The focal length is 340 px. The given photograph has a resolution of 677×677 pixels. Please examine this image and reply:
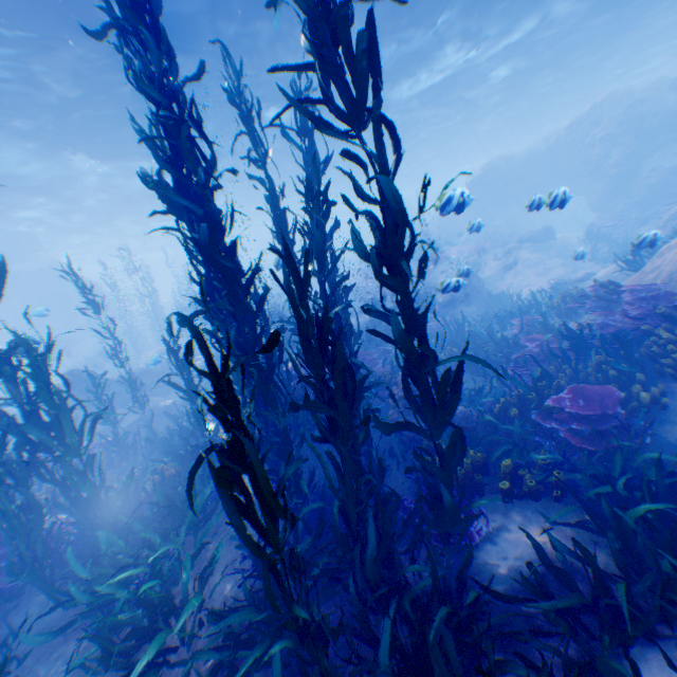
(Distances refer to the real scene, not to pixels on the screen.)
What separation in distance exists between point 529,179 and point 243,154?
2177cm

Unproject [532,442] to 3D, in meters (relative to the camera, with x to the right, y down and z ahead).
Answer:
(3.78, 2.03, 6.59)

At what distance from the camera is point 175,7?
10344 millimetres

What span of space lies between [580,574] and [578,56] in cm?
3034

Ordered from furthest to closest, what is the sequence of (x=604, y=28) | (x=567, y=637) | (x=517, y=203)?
(x=517, y=203)
(x=604, y=28)
(x=567, y=637)

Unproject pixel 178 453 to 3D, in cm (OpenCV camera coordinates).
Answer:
(-373, 267, 788)

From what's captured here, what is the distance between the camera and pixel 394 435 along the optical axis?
711 centimetres

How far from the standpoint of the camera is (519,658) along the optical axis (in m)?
2.83

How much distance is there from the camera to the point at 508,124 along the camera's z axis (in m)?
34.0

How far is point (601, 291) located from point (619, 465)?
5940mm

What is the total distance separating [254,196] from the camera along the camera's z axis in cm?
3650

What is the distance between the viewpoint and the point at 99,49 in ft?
36.7

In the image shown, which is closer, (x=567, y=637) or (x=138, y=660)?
(x=567, y=637)

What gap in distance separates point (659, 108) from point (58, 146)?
32.8 metres

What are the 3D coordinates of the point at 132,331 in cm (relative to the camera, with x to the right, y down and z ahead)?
(-1366, -46, 2247)

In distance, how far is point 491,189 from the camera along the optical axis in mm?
27359

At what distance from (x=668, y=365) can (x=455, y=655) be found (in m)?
6.53

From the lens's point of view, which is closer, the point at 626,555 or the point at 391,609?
the point at 391,609

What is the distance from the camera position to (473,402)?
28.0 ft

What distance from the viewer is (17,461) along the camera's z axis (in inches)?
199

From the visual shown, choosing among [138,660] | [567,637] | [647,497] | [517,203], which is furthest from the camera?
[517,203]

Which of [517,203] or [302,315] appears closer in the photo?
[302,315]

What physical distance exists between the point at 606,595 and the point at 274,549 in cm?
305
